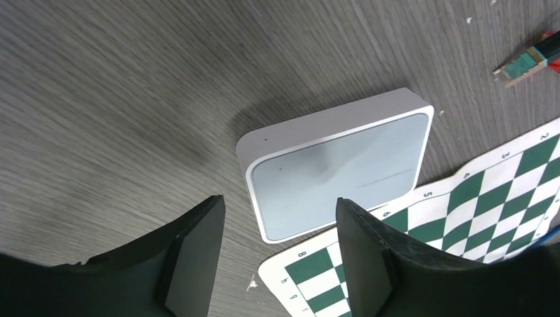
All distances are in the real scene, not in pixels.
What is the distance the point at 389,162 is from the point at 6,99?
0.174 meters

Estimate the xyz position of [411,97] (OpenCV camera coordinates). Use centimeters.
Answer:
(6.9, -3.2, 16.0)

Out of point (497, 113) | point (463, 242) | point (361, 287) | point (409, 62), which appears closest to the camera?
point (361, 287)

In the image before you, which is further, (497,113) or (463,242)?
(463,242)

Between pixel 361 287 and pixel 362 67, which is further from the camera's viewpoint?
pixel 362 67

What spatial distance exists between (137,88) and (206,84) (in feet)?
0.091

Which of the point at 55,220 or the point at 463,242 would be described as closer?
the point at 55,220

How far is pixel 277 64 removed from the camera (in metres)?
0.140

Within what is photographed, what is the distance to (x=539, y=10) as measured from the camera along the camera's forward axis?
0.552ft

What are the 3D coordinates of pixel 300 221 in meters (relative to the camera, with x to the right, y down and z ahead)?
(0.012, 0.037, 0.177)

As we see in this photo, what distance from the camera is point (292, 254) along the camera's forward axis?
9.27 inches

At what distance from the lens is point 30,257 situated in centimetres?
16.1

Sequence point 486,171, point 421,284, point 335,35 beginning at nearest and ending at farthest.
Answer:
1. point 421,284
2. point 335,35
3. point 486,171

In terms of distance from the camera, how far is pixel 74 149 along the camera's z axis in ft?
0.439

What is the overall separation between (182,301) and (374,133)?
114 mm

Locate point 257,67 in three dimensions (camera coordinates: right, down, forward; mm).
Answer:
(-10, -40, 137)

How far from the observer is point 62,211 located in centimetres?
15.0

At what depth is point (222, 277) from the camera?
0.227 metres

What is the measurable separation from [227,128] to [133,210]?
0.224ft

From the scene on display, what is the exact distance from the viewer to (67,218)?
0.505 feet

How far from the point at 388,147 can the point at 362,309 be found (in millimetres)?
93

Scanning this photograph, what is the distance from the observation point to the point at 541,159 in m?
0.271

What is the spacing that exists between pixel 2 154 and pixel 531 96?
0.306m
